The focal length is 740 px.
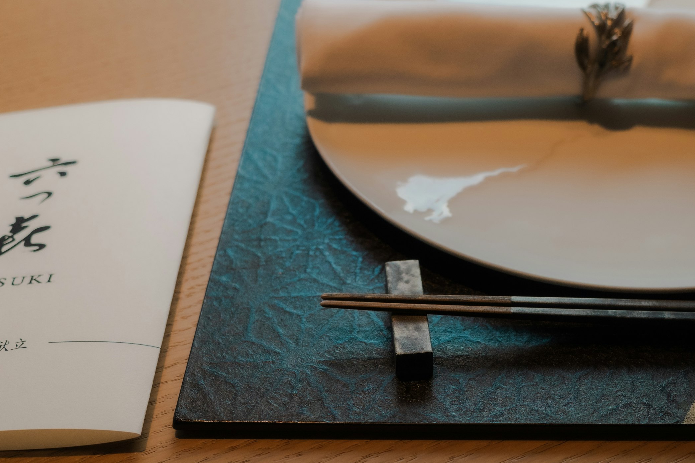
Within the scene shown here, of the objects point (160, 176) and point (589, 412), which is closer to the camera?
point (589, 412)

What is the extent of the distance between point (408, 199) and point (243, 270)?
9 cm

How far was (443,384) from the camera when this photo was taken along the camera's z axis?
324mm

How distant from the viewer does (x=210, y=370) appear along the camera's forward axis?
0.34 m

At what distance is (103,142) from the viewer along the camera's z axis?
450 mm

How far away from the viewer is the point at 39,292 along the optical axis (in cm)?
37

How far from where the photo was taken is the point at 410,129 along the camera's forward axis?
41 centimetres

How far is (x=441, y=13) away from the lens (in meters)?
0.41

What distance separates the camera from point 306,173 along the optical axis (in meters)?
0.43

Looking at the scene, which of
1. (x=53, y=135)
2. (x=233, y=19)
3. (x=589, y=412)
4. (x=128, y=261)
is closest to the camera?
(x=589, y=412)

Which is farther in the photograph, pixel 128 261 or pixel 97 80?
pixel 97 80

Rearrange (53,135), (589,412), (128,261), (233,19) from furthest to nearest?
1. (233,19)
2. (53,135)
3. (128,261)
4. (589,412)

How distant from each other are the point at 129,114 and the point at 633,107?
31 cm

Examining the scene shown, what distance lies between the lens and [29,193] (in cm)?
42

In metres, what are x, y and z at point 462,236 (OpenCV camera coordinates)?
(0.06, 0.00, 0.35)

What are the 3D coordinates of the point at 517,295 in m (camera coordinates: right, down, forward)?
(0.08, 0.03, 0.34)

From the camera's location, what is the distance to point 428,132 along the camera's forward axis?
41cm

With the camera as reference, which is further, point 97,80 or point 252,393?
point 97,80

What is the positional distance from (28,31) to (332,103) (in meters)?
0.29

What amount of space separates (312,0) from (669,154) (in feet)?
0.72

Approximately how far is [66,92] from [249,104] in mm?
127

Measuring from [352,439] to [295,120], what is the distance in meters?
0.21

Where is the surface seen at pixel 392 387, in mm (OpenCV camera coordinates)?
(20, 67, 326)
